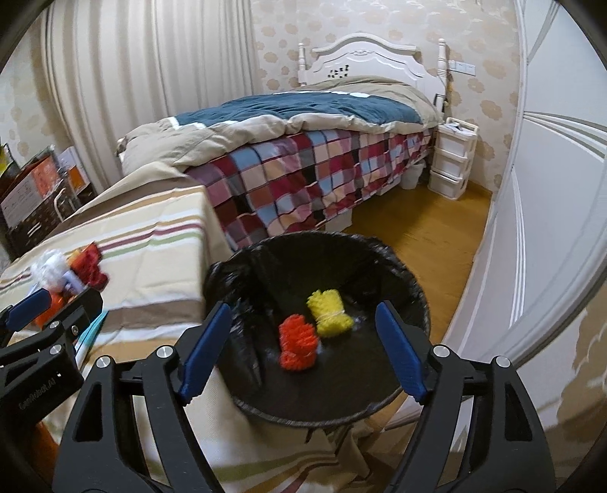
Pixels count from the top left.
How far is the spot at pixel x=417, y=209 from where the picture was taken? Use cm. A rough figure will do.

141 cm

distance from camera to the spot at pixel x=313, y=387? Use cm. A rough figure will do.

26 cm

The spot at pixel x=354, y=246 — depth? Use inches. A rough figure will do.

14 in

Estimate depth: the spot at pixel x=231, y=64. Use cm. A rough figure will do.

175 cm

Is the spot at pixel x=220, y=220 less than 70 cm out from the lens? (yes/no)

Yes

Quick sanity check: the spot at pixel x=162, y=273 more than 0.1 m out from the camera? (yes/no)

Yes

